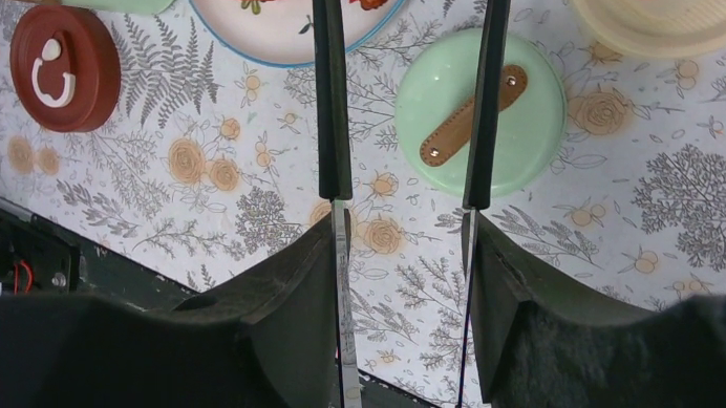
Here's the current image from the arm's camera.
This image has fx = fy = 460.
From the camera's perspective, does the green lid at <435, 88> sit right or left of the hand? right
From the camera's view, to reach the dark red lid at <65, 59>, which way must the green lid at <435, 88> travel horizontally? left
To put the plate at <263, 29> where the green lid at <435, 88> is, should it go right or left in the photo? right
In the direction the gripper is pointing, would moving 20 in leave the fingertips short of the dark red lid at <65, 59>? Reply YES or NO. NO
